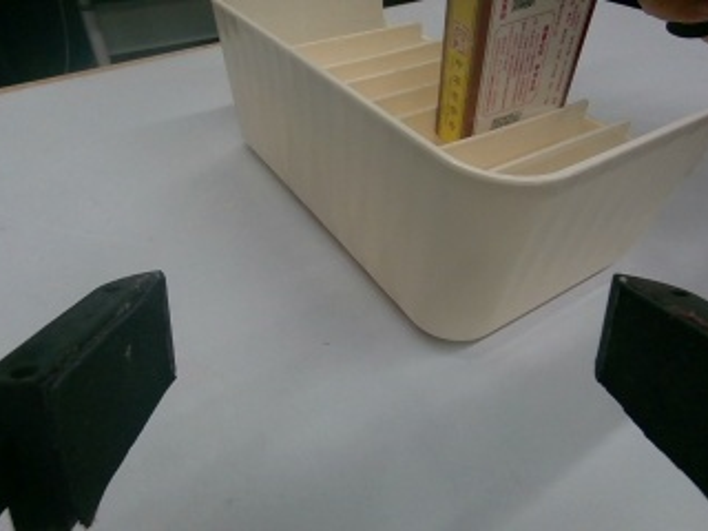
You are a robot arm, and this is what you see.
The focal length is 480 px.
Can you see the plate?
no

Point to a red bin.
not in this picture

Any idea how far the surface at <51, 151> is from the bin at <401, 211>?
25.4 centimetres

